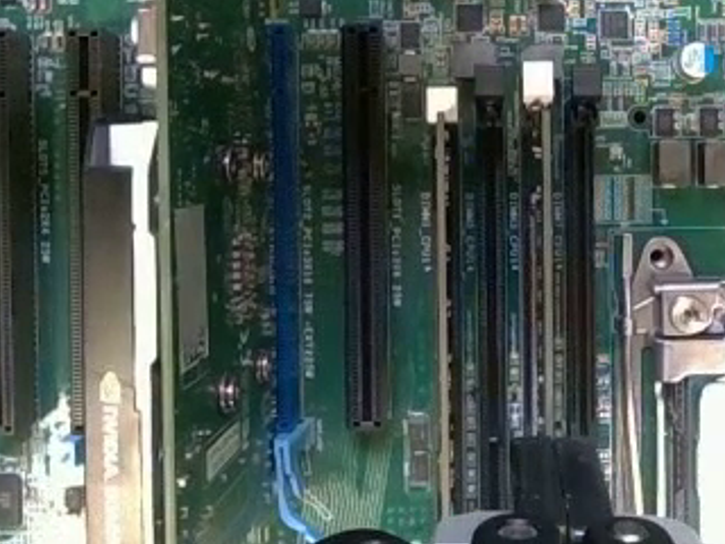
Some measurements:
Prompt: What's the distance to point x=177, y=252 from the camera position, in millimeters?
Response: 144 millimeters.

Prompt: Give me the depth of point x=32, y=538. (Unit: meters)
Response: 0.224 meters.

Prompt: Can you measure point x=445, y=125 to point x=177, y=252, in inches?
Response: 2.6 inches.

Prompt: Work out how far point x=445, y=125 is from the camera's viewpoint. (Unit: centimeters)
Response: 18.4 centimeters.

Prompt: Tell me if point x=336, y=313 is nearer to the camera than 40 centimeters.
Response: Yes.

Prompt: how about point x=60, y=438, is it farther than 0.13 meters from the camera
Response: Yes.

